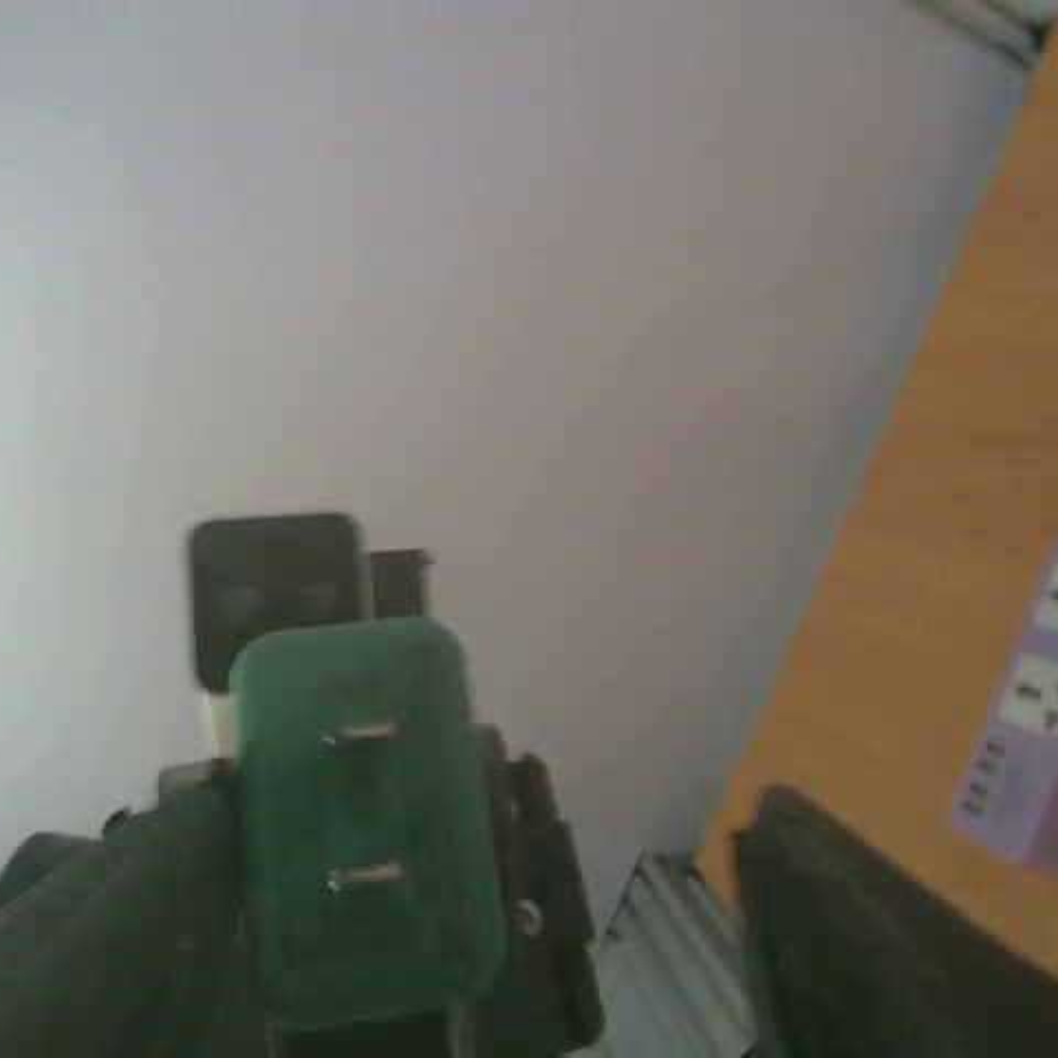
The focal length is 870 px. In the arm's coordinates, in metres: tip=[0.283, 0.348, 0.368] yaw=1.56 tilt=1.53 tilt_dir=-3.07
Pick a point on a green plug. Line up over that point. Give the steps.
Green plug: at (373, 902)
Going straight down, the gripper lands at: (493, 829)
Gap right in the picture ≈ -0.004 m
Gap up in the picture ≈ -0.010 m
Picture right, in the arm's axes = (cos(yaw), sin(yaw)) = (cos(1.56), sin(1.56)) = (0.011, 1.000)
Picture up, in the arm's axes = (-sin(yaw), cos(yaw)) = (-1.000, 0.011)
Move = gap right × picture right + gap up × picture up = -0.004 × (0.011, 1.000) + (-0.010) × (-1.000, 0.011) = (0.010, -0.004) m
Goal = tip + move = (0.283, 0.348) + (0.010, -0.004) = (0.293, 0.344) m
Distance to move = √(0.010² + (-0.004)²) = 0.011 m
Lined up before moving (within 0.02 m)? 0.011 < 0.02, so yes
